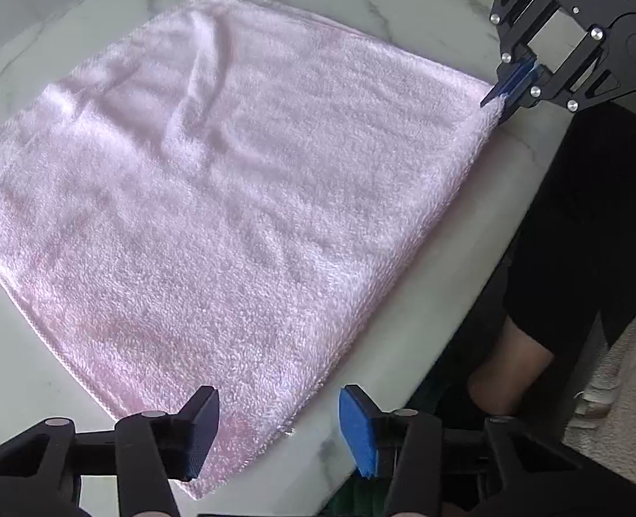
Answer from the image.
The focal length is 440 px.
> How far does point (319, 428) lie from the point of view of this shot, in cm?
It's roughly 18.8 cm from the lens.
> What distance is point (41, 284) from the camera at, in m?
About 0.221 m from the camera.
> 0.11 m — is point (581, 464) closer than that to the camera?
yes
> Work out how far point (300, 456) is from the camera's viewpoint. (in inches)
That's 7.1 in.
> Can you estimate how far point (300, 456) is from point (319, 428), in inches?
Roughly 0.6 in in a straight line.
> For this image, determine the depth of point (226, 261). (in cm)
Point (226, 261) sits about 23.3 cm away.
